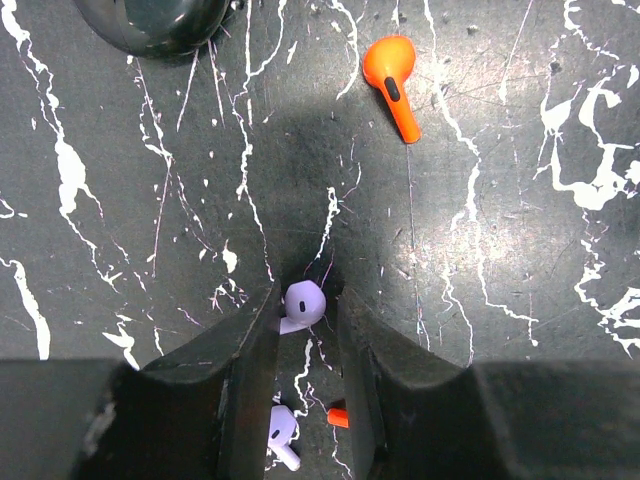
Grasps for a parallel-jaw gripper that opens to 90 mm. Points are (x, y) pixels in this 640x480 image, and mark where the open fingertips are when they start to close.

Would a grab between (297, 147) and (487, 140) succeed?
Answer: No

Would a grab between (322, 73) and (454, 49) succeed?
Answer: Yes

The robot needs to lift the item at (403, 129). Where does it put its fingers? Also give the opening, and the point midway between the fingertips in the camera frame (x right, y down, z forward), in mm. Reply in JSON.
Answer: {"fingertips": [[291, 86], [489, 68]], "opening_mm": 63, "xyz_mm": [24, -53, 126]}

